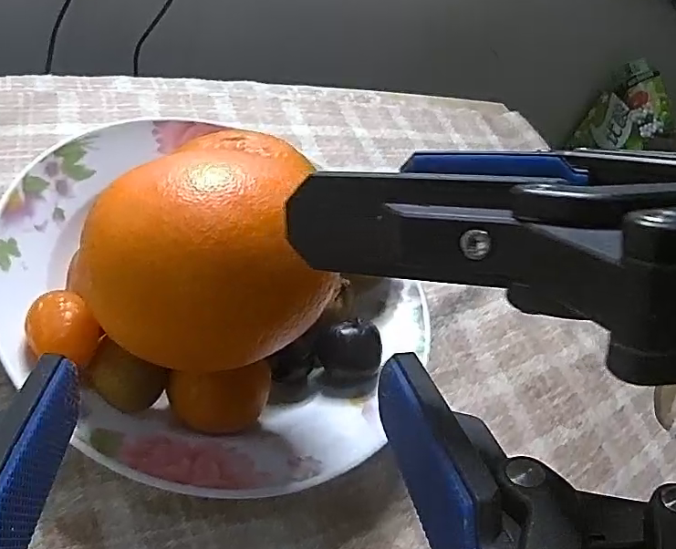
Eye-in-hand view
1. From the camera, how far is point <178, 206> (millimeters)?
about 133 millimeters
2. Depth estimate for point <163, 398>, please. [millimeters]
about 187 millimeters
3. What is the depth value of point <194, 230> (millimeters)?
about 133 millimeters
